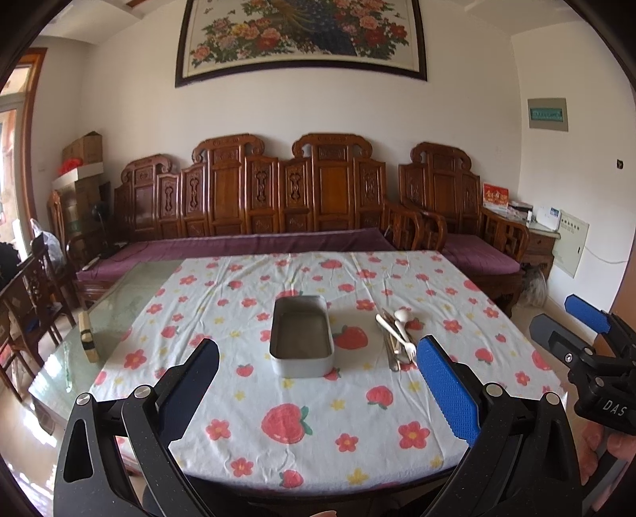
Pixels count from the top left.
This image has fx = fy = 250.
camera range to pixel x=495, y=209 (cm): 148.7
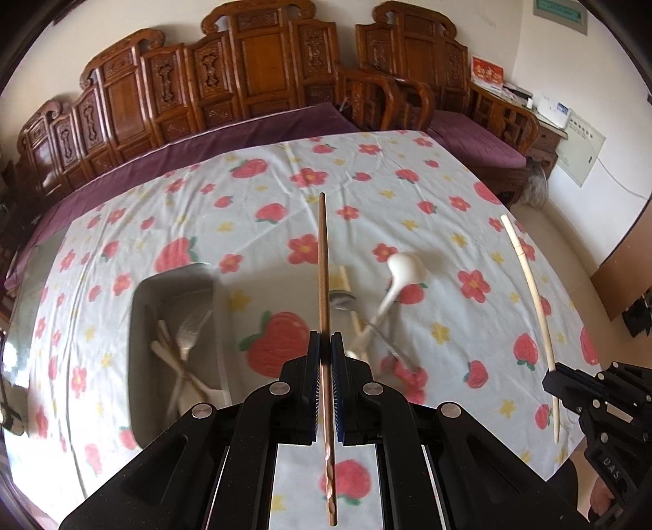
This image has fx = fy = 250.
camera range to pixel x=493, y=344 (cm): 25.7
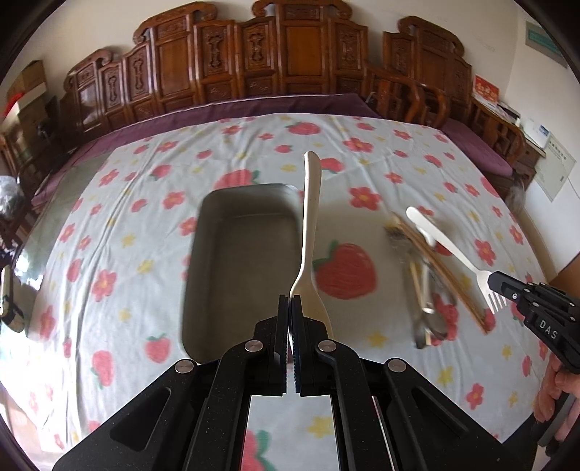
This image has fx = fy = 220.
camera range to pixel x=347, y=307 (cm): 23.3
